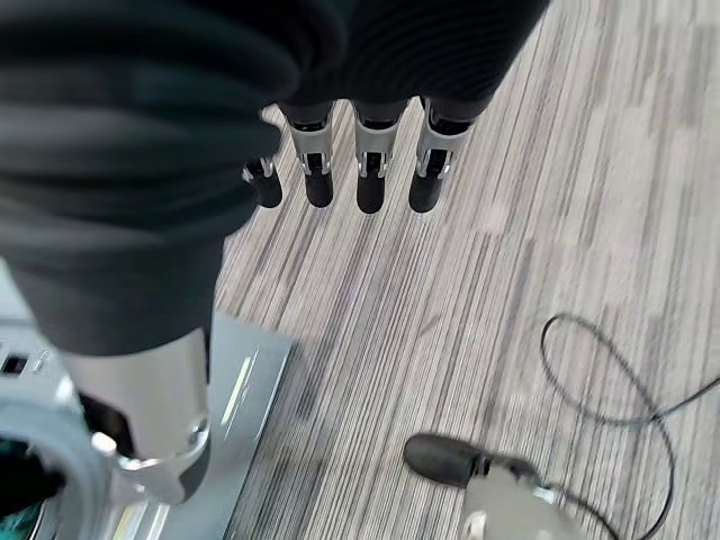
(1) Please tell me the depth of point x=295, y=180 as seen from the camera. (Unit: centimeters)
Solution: 75.6 cm.
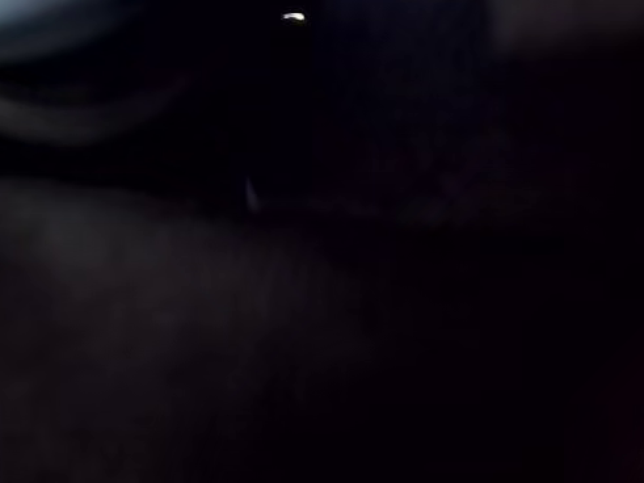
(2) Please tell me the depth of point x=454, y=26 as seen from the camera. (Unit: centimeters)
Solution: 6.2 cm.
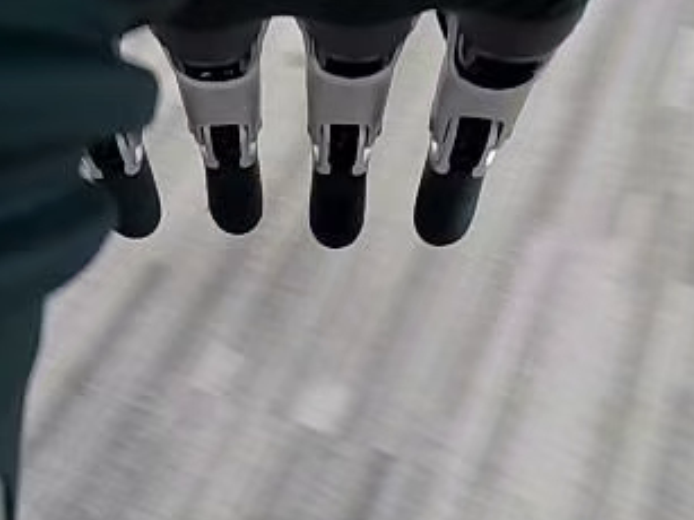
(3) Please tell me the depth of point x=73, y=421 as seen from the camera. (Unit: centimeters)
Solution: 57.4 cm.
